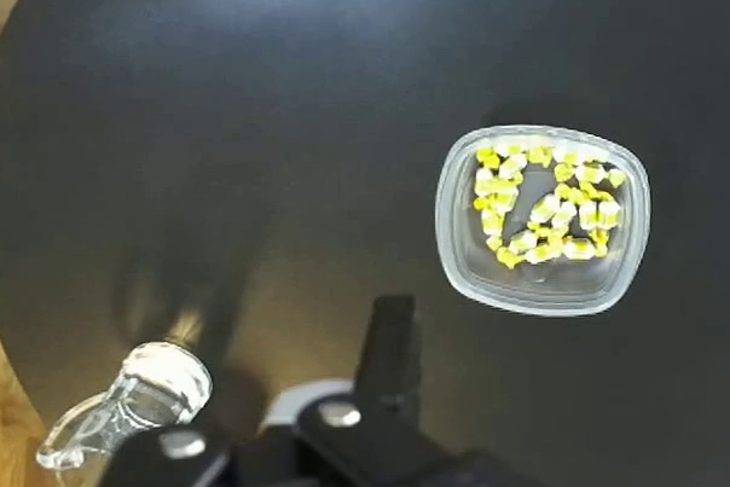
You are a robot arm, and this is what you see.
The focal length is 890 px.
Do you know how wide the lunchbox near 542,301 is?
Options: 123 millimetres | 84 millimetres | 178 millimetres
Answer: 178 millimetres
